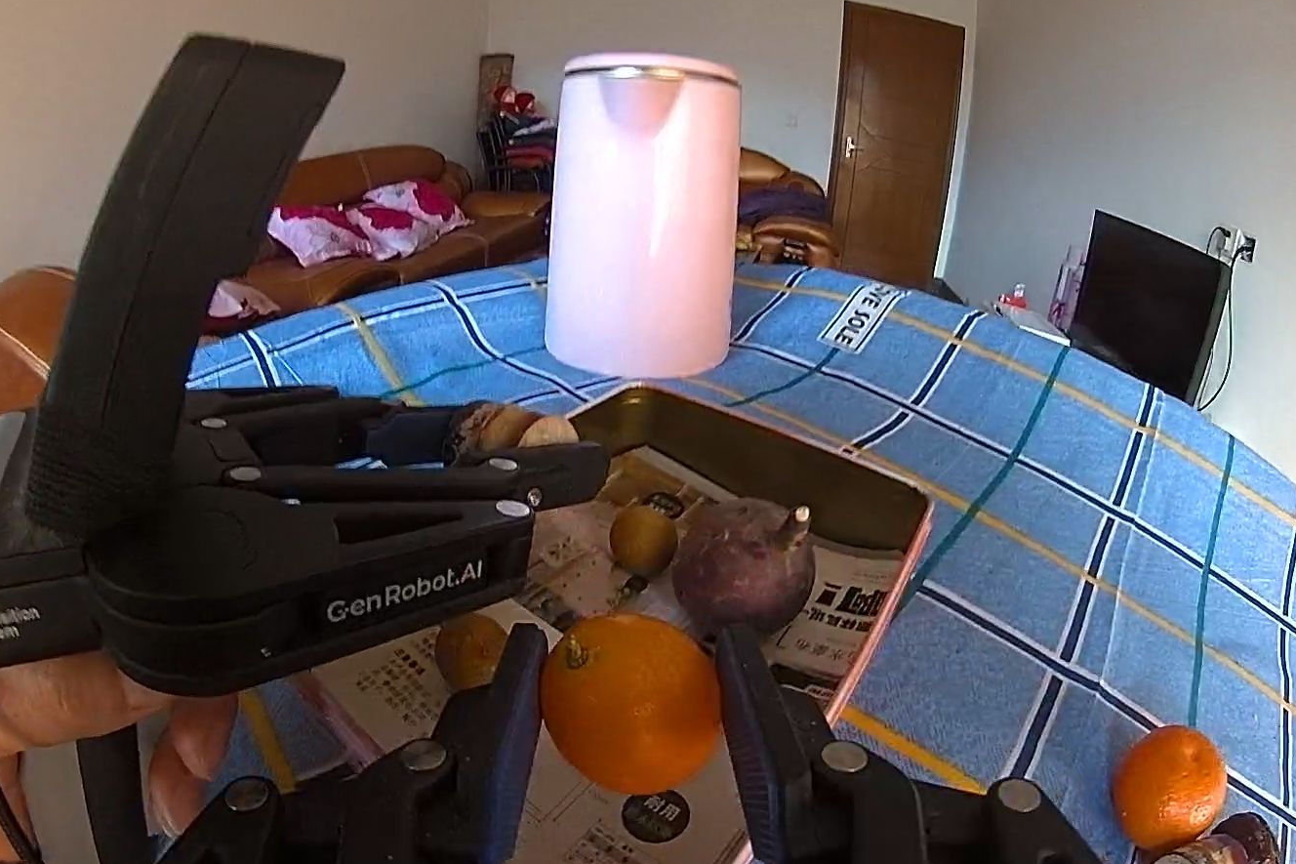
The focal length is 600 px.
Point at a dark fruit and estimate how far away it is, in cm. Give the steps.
Location: (747, 560)
Edges: (673, 564), (814, 567)
Size in the image = √((814 − 673)² + (567 − 564)²) = 141 px
True size ≈ 4.7 cm
Depth = focal length × true size / size in the image = 600 × 4.7 / 141 = 20.0 cm
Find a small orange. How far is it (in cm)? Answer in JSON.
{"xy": [627, 692], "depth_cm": 10.1}
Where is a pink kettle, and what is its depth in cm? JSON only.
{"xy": [644, 217], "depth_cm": 34.6}
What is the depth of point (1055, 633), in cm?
20.6
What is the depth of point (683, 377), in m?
0.404
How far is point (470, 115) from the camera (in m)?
3.666
